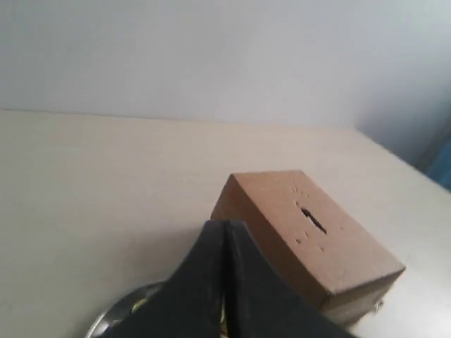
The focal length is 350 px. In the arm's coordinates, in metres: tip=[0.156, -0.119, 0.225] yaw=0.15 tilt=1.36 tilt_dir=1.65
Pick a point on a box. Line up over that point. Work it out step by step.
Box: at (331, 243)
Where the gripper would land: below the picture
Offset right in the picture ≈ 0.175 m
Offset up in the picture ≈ 0.187 m
Picture right, in the arm's axes = (cos(yaw), sin(yaw)) = (cos(0.15), sin(0.15)) = (0.989, 0.149)
Picture up, in the arm's axes = (-sin(yaw), cos(yaw)) = (-0.149, 0.989)
Move = offset right * picture right + offset up * picture up = 0.175 * (0.989, 0.149) + 0.187 * (-0.149, 0.989) = (0.145, 0.211) m
Goal = tip + move = (0.156, -0.119) + (0.145, 0.211) = (0.301, 0.092) m
Length of the move = sqrt(0.145^2 + 0.211^2) = 0.256 m
Lined up to begin with (within 0.02 m)? 0.256 >= 0.02, so no
